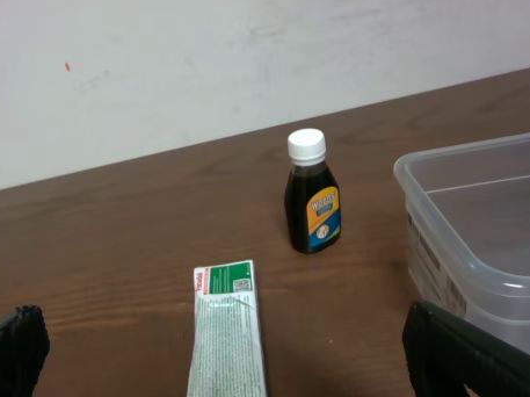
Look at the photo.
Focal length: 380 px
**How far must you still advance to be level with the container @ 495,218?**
Around 18.2 cm

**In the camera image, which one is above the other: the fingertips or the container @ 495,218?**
The container @ 495,218

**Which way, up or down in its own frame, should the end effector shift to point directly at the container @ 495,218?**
Down

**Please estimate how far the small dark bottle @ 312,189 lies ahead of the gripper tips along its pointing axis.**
Around 21.3 cm

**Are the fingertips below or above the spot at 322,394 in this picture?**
Above

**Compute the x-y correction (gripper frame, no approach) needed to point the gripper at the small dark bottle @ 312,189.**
8.1 cm to the right; 6.7 cm down

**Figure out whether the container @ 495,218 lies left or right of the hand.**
Right

